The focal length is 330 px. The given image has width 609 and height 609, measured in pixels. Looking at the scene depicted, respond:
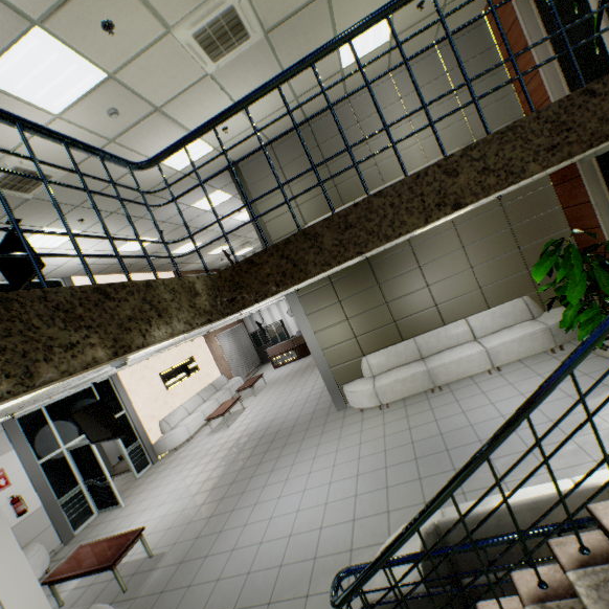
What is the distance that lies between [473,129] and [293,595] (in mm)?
8687

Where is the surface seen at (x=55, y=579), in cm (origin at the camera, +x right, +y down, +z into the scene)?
(-409, 453, 535)

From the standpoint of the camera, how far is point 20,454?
305 inches

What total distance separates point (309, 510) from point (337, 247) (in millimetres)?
4746

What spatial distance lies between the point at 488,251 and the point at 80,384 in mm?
8274

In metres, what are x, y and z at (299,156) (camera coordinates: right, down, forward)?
(-0.11, -3.49, 8.02)

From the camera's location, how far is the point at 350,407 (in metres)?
8.47

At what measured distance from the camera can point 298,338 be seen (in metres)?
17.7

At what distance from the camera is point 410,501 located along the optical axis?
4440mm

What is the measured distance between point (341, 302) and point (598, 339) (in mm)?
6483

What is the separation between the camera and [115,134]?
5.57 meters

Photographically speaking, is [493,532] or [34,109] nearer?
[493,532]

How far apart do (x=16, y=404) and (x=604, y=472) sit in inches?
208

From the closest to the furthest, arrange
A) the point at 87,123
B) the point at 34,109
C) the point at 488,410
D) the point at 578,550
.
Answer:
the point at 578,550 < the point at 34,109 < the point at 87,123 < the point at 488,410

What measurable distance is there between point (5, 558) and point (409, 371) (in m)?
6.73

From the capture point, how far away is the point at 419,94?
2.05 m

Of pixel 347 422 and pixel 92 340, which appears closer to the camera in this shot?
pixel 92 340

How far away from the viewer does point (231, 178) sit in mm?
8390

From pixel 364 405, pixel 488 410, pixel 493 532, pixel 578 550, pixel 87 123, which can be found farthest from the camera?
pixel 364 405

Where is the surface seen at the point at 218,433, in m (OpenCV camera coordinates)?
(-2.92, 4.39, 11.19)

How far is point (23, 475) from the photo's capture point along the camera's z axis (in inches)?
301

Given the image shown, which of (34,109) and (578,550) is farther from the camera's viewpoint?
(34,109)

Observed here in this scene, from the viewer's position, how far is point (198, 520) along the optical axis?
629 cm
